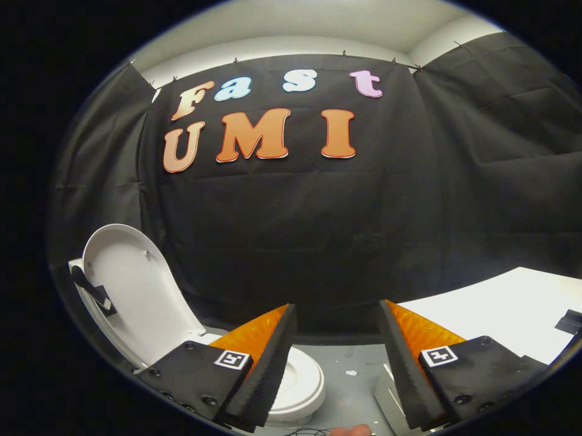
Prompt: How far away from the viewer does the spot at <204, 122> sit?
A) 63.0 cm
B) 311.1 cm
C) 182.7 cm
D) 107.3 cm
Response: D) 107.3 cm

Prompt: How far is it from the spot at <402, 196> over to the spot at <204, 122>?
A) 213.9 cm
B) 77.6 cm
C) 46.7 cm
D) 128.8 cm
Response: D) 128.8 cm

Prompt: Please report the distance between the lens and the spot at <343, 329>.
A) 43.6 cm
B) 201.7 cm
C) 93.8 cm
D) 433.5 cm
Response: C) 93.8 cm

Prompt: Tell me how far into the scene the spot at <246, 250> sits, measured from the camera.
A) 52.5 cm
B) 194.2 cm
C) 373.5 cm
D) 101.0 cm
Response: D) 101.0 cm

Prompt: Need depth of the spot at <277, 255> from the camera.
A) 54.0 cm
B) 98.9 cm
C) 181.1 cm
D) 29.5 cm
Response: B) 98.9 cm

